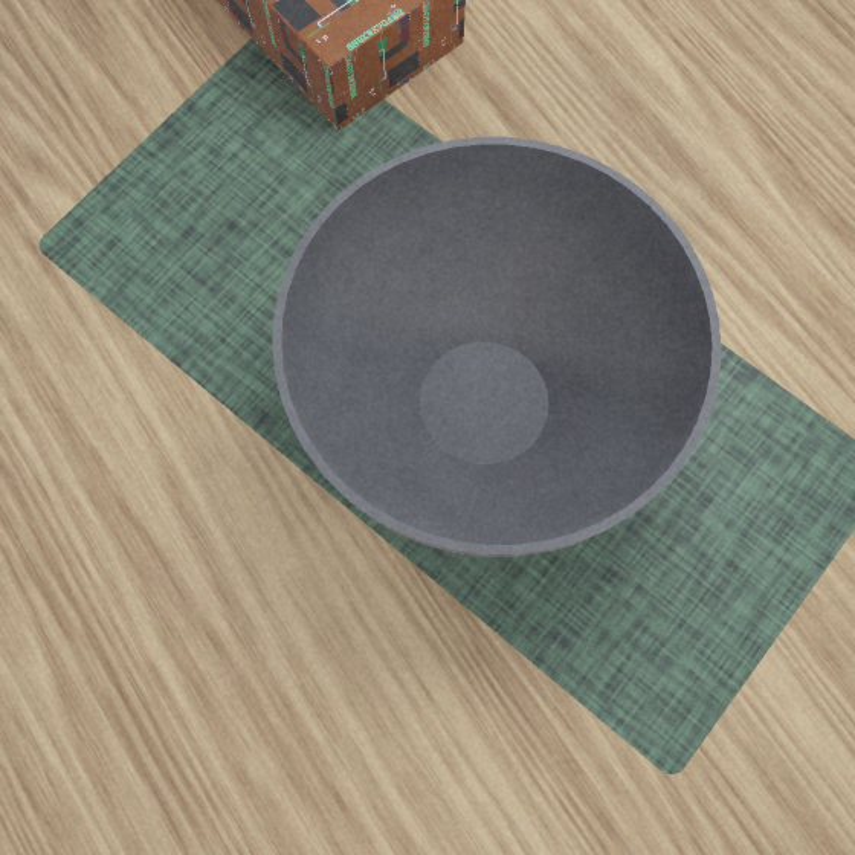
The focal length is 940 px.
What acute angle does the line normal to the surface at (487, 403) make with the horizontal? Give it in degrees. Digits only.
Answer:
90
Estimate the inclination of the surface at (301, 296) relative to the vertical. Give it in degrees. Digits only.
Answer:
11
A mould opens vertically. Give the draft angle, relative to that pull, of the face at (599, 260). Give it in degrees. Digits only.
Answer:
30
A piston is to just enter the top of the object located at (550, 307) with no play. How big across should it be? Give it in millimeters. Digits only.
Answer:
202
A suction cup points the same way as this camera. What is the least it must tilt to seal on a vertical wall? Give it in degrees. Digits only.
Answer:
73
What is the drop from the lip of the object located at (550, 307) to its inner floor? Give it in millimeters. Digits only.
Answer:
107
